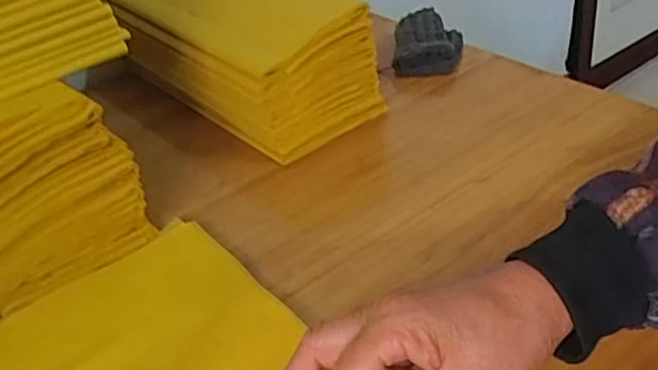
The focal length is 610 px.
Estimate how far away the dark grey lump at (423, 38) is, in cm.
66.4
